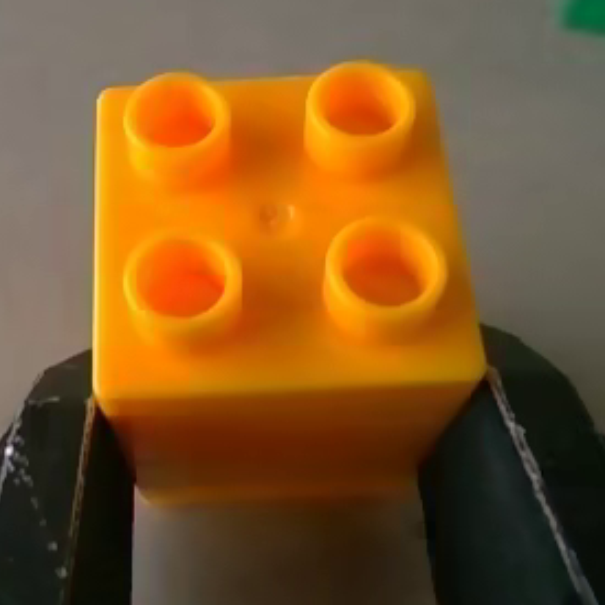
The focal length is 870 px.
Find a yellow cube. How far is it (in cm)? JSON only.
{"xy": [289, 342], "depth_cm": 7.4}
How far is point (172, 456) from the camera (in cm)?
8.6
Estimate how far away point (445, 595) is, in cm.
8.1
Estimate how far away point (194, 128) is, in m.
0.085
